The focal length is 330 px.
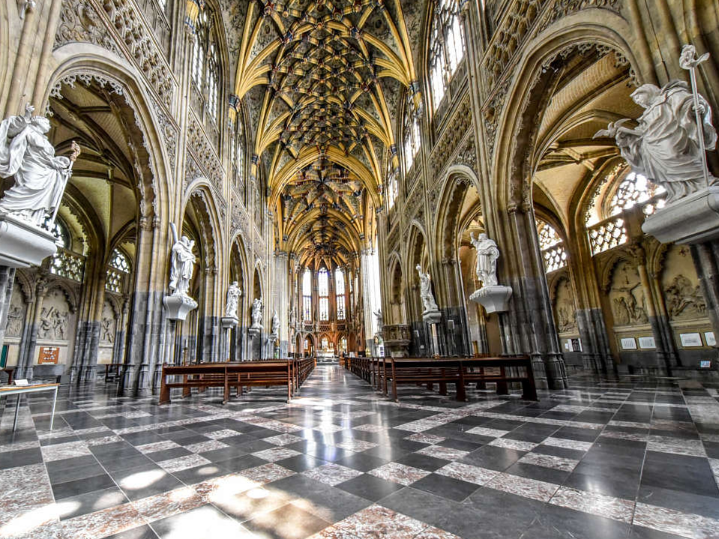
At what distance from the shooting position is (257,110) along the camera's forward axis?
1808cm

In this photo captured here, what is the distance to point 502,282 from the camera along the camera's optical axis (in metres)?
7.62

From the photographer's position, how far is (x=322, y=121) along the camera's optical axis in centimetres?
2141

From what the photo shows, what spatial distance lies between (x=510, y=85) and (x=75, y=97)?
35.2 ft

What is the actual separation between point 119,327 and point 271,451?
17.5 meters

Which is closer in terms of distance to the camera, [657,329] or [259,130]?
[657,329]

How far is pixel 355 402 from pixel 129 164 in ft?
31.9

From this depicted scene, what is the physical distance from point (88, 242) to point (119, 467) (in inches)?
642

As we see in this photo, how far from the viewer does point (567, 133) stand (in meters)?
11.5

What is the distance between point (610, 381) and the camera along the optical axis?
8.39 meters

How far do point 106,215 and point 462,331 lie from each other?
1593 centimetres

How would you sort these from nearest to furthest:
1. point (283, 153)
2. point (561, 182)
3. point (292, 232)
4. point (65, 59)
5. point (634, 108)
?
point (65, 59), point (634, 108), point (561, 182), point (283, 153), point (292, 232)

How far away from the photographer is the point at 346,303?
4286cm

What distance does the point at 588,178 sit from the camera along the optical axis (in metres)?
13.3

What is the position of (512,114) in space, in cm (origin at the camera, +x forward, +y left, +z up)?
(761, -337, 340)

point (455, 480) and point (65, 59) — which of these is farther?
point (65, 59)

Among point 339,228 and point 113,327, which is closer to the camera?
point 113,327

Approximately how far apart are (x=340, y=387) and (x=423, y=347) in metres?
5.96

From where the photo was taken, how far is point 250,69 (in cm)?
1507

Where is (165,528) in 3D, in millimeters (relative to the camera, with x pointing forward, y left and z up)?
(1563, 956, -1276)

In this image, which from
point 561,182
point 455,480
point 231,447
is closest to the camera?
point 455,480

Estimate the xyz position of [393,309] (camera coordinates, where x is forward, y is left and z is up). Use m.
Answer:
(20.37, -2.05, -2.55)

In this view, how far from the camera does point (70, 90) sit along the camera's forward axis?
8606 mm
